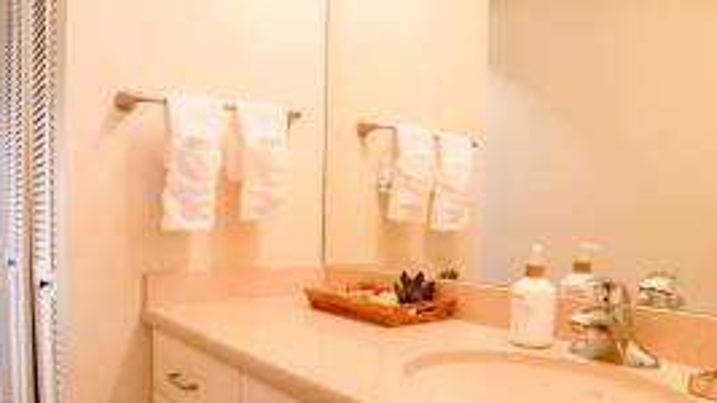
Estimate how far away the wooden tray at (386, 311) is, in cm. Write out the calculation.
Opposite edges: (306, 298), (455, 310)
Real size ≈ 33.4 cm
Apparent size = √((455 - 306)² + (310 - 298)²) = 149 px
Focal length ≈ 550 px
Depth = focal length · real size / apparent size = 550 · 33.4 / 149 = 123.3 cm
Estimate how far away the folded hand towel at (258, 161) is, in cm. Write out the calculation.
Opposite edges: (261, 101), (261, 221)
Real size ≈ 29.4 cm
Apparent size = 221 - 101 = 120 px
Depth = focal length · real size / apparent size = 550 · 29.4 / 120 = 134.8 cm
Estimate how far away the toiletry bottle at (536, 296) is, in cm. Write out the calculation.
Opposite edges: (536, 243), (533, 348)
Real size ≈ 19.1 cm
Apparent size = √((536 - 533)² + (348 - 243)²) = 105 px
Depth = focal length · real size / apparent size = 550 · 19.1 / 105 = 100.0 cm
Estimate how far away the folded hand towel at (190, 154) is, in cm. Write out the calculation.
Opposite edges: (196, 94), (192, 232)
Real size ≈ 31.3 cm
Apparent size = √((196 - 192)² + (232 - 94)²) = 138 px
Depth = focal length · real size / apparent size = 550 · 31.3 / 138 = 124.7 cm
